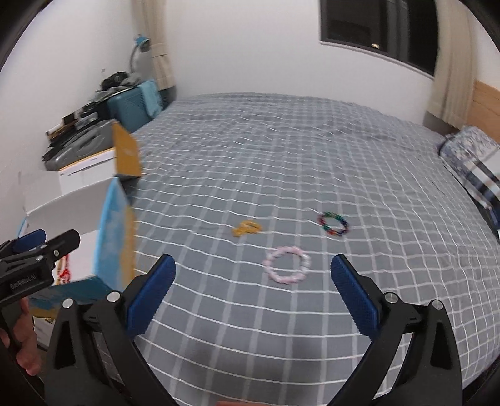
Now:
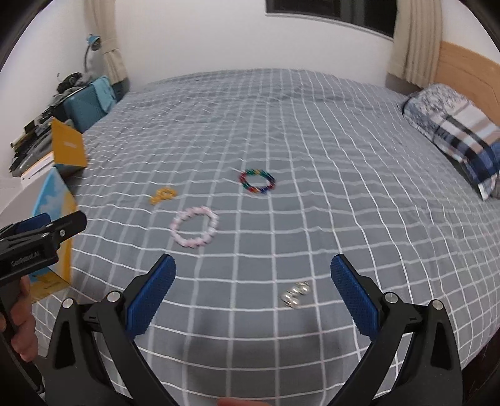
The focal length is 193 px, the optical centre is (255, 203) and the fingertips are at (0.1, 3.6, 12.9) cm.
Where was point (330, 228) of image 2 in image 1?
[390, 270]
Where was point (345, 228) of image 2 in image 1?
[400, 271]
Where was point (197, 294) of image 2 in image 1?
[294, 325]
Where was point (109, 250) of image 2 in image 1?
[192, 280]
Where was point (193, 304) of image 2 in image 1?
[291, 334]
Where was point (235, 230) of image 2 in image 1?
[323, 270]
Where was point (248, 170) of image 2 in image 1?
[325, 212]
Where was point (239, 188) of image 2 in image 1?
[320, 229]
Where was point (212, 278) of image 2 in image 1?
[307, 311]
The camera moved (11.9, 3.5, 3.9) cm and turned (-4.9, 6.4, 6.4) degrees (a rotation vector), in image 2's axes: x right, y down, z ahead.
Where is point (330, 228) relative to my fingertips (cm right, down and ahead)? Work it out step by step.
In image 1: (390, 270)
Lens distortion: too large to triangulate
Estimated depth: about 27.5 cm
Right of the camera: about 11.4 cm
Down from the camera: about 3.8 cm
Offset = (right, down, depth) - fingertips = (11.4, 3.8, 27.5) - (0.1, 3.6, 12.9) = (11.3, 0.2, 14.6) cm
Between the fingers? no
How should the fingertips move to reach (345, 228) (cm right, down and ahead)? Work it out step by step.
In image 1: (400, 271)
Lens distortion: too large to triangulate
Estimated depth: about 27.4 cm
Right of the camera: about 13.9 cm
Down from the camera: about 3.9 cm
Offset = (right, down, depth) - fingertips = (13.9, 3.9, 27.4) - (0.1, 3.6, 12.9) = (13.8, 0.3, 14.5) cm
Between the fingers? no
